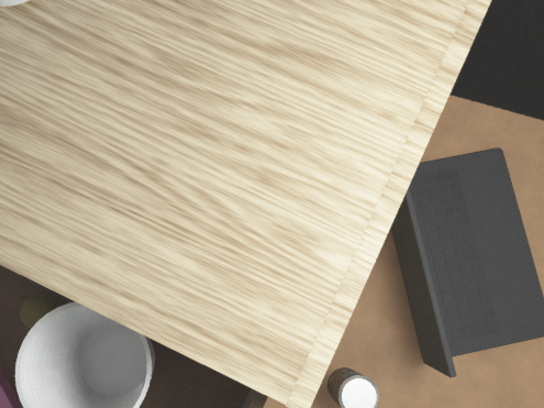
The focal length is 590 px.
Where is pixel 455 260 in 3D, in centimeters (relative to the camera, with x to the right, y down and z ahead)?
(28.6, 8.7, 92.1)

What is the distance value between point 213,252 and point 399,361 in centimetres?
63.4

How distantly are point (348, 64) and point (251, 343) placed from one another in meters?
0.182

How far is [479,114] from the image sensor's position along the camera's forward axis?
98.1 cm

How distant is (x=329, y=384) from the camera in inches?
34.11

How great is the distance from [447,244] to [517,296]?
132mm

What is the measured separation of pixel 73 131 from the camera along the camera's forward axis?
0.362 meters

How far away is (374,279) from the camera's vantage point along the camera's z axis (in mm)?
925

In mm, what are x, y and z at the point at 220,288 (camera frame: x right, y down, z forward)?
(-30, 49, 347)

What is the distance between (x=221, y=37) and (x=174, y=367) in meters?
0.257

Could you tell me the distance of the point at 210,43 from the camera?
37.6 cm

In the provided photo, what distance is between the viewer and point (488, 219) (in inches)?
36.82

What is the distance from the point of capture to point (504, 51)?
1.256 metres

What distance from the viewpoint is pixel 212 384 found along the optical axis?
0.468 metres

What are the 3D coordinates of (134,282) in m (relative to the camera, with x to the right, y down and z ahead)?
(-0.080, 0.046, 0.346)

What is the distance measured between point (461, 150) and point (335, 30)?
648 millimetres

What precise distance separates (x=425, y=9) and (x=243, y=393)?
31.2 centimetres

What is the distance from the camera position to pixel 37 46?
0.372 m
